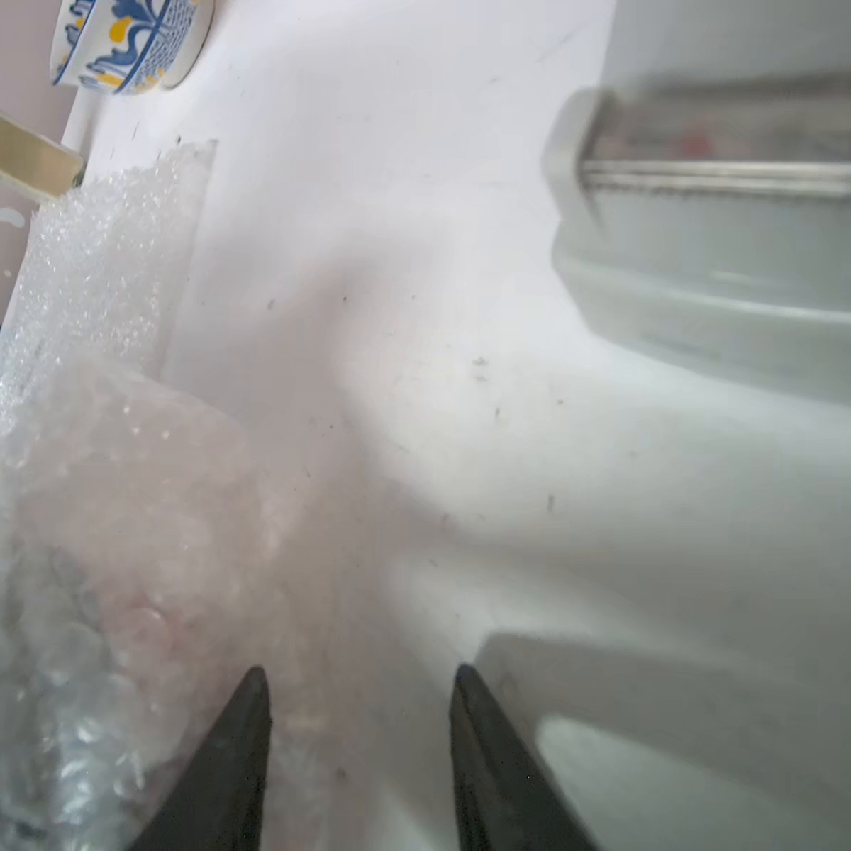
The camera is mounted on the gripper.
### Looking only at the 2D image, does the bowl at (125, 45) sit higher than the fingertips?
yes

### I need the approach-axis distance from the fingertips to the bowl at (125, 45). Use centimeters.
22.3

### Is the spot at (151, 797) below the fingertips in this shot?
yes

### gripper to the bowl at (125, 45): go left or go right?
left

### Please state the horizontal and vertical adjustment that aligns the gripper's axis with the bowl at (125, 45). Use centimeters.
left by 11.8; up by 13.7

